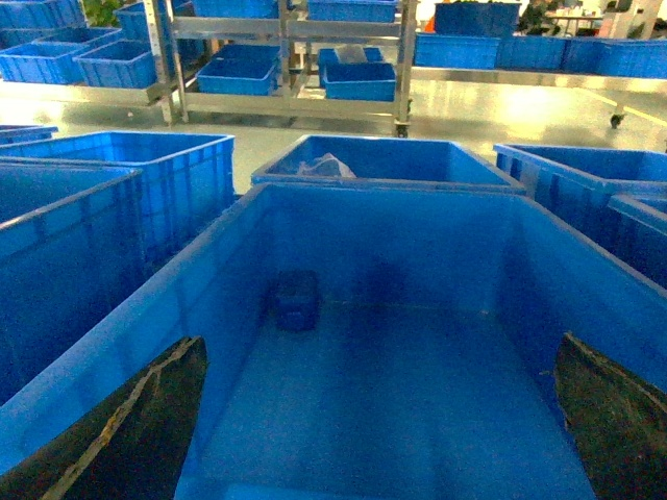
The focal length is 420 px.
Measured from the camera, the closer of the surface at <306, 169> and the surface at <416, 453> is the surface at <416, 453>.
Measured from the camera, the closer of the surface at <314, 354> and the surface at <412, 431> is the surface at <412, 431>.
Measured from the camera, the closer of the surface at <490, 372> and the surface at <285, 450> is the surface at <285, 450>.
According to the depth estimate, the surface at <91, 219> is 454 millimeters from the camera.
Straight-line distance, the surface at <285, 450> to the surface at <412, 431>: 111 millimeters.
